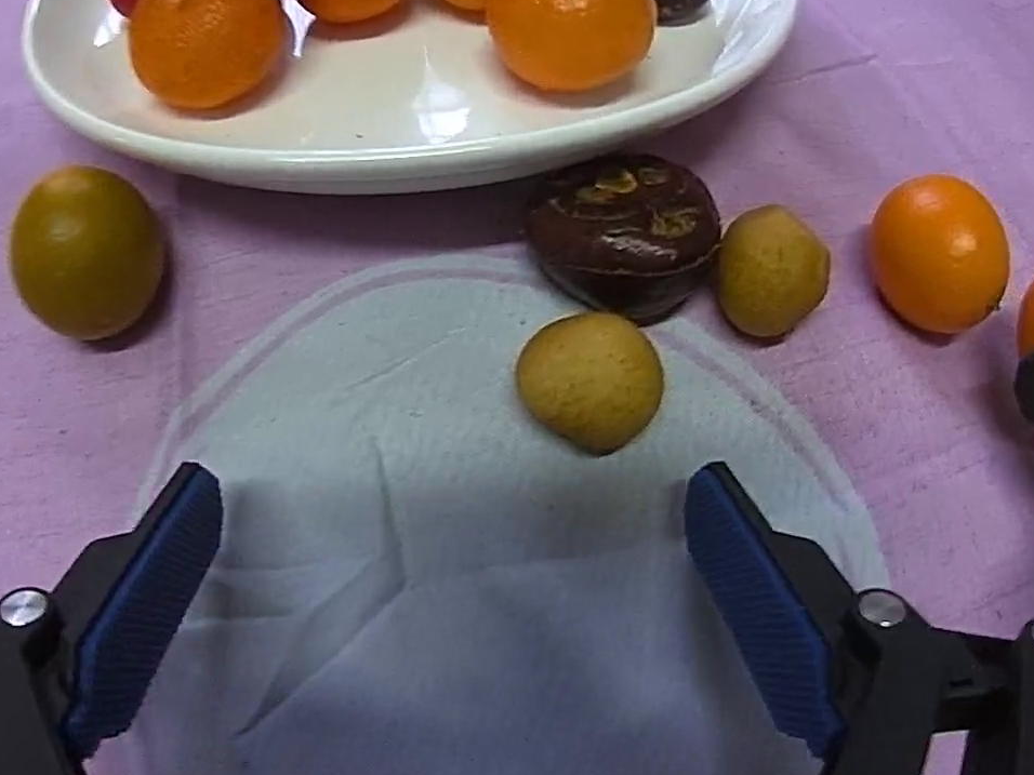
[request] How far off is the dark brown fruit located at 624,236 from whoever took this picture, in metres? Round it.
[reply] approximately 0.13 m
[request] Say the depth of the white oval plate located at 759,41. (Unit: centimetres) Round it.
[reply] approximately 14 cm
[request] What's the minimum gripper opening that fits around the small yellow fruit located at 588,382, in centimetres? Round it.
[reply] approximately 3 cm
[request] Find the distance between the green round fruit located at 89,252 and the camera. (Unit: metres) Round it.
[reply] approximately 0.13 m
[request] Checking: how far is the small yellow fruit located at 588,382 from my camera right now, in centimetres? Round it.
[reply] approximately 11 cm
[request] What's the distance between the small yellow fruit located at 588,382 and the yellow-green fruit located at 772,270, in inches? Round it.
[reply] approximately 2 in
